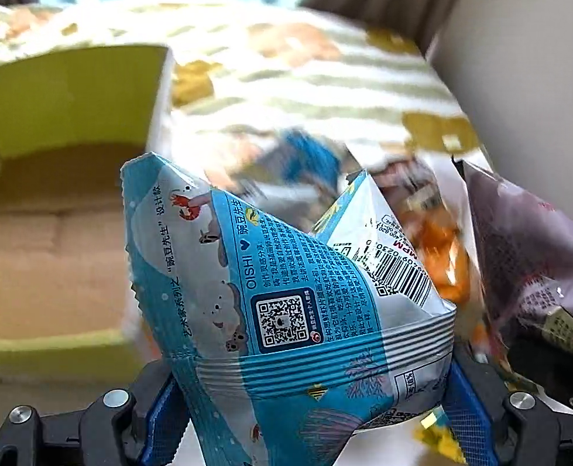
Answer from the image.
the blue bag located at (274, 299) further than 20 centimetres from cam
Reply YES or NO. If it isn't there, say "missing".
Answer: NO
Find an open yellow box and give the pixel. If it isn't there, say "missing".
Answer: (45, 240)
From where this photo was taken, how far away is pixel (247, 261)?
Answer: The depth of pixel (247, 261) is 8.6 centimetres.
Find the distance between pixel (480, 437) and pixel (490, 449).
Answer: Straight-line distance, pixel (480, 437) to pixel (490, 449): 0.6 centimetres.
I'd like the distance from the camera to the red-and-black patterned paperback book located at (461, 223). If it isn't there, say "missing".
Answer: missing
